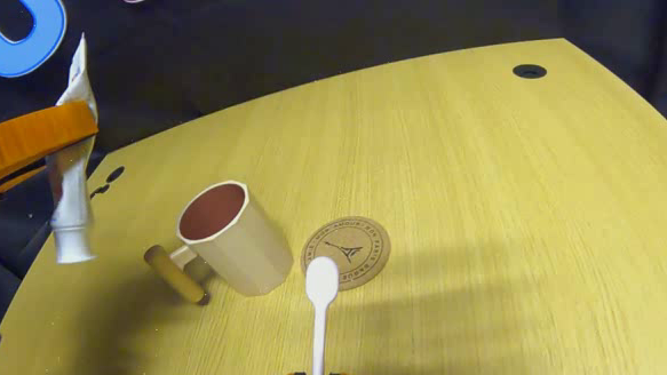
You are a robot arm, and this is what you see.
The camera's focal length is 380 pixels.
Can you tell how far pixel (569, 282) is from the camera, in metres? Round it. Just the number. 0.24
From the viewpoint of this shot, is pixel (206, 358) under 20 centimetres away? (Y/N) N
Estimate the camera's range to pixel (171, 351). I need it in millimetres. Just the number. 319
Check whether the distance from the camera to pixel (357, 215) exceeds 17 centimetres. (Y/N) Y
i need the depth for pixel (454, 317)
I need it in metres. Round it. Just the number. 0.26
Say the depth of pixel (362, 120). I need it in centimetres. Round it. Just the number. 54
